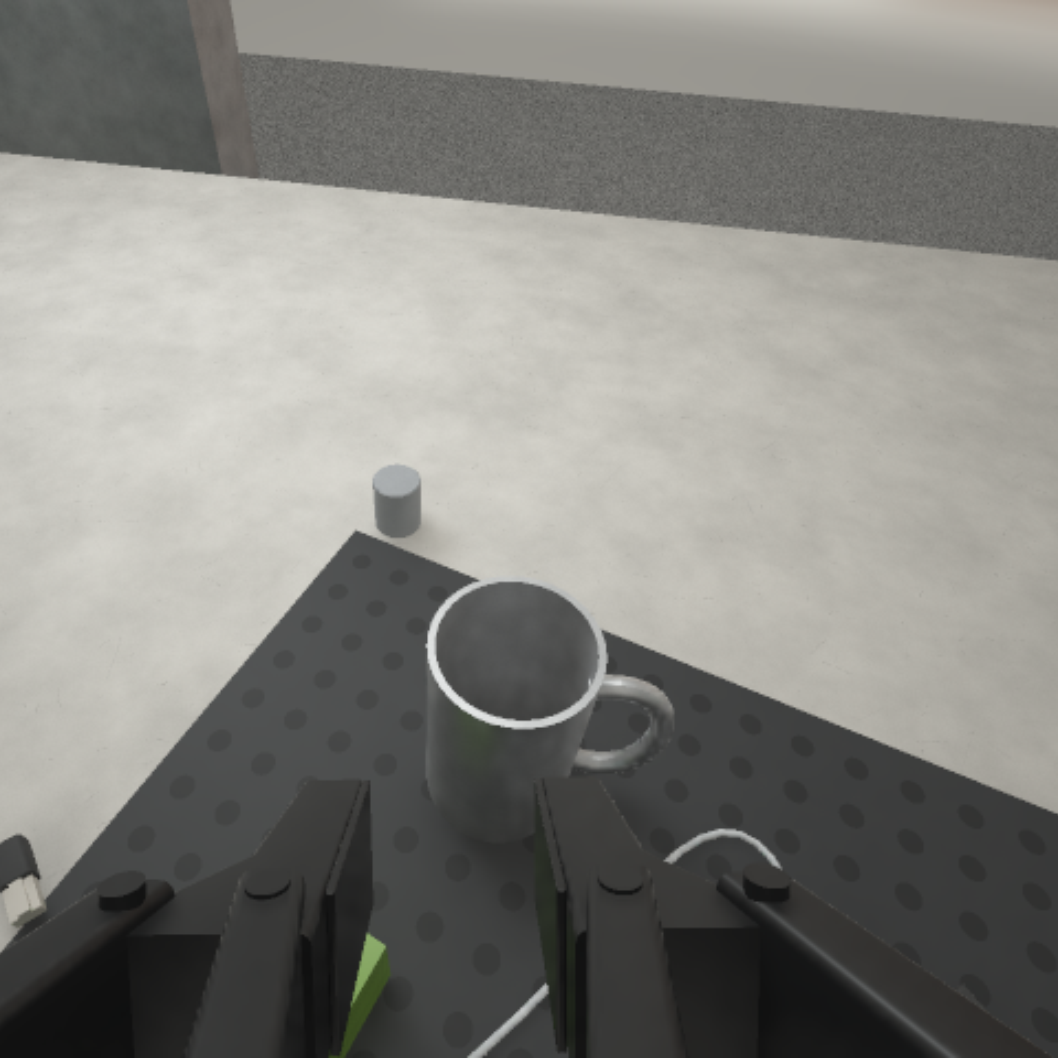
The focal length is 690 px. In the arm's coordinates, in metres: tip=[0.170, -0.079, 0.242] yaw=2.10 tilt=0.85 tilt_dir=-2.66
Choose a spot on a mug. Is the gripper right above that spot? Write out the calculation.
Mug: pixel (521, 675)
Spot straight below the gripper: (436, 1052)
Offset right in the image ≈ 0.037 m
Offset up in the image ≈ 0.142 m
Image right, in the arm's axes = (cos(yaw), sin(yaw)) = (cos(2.10), sin(2.10)) = (-0.505, 0.863)
Image up, in the arm's axes = (-sin(yaw), cos(yaw)) = (-0.863, -0.505)
Move = offset right × image right + offset up × image up = 0.037 × (-0.505, 0.863) + 0.142 × (-0.863, -0.505) = (-0.141, -0.040) m
Target = tip + move = (0.170, -0.079) + (-0.141, -0.040) = (0.029, -0.119) m
Length of the move = √((-0.141)² + (-0.040)²) = 0.147 m
Lined up (within 0.02 m)? 0.147 ≥ 0.02, so no
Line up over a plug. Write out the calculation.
Plug: pixel (18, 878)
Spot straight below the gripper: (436, 1052)
Offset right in the image ≈ -0.176 m
Offset up in the image ≈ 0.058 m
Image right, in the arm's axes = (cos(yaw), sin(yaw)) = (cos(2.10), sin(2.10)) = (-0.505, 0.863)
Image up, in the arm's axes = (-sin(yaw), cos(yaw)) = (-0.863, -0.505)
Move = offset right × image right + offset up × image up = -0.176 × (-0.505, 0.863) + 0.058 × (-0.863, -0.505) = (0.039, -0.181) m
Target = tip + move = (0.170, -0.079) + (0.039, -0.181) = (0.209, -0.260) m
Length of the move = √(0.039² + (-0.181)²) = 0.185 m
Already lined up (within 0.02 m)? 0.185 ≥ 0.02, so no
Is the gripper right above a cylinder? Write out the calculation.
Cylinder: pixel (397, 501)
Spot straight below the gripper: (436, 1052)
Offset right in the image ≈ -0.030 m
Offset up in the image ≈ 0.267 m
Image right, in the arm's axes = (cos(yaw), sin(yaw)) = (cos(2.10), sin(2.10)) = (-0.505, 0.863)
Image up, in the arm's axes = (-sin(yaw), cos(yaw)) = (-0.863, -0.505)
Move = offset right × image right + offset up × image up = -0.030 × (-0.505, 0.863) + 0.267 × (-0.863, -0.505) = (-0.215, -0.161) m
Target = tip + move = (0.170, -0.079) + (-0.215, -0.161) = (-0.045, -0.240) m
Length of the move = √((-0.215)² + (-0.161)²) = 0.269 m
Lined up (within 0.02 m)? 0.269 ≥ 0.02, so no
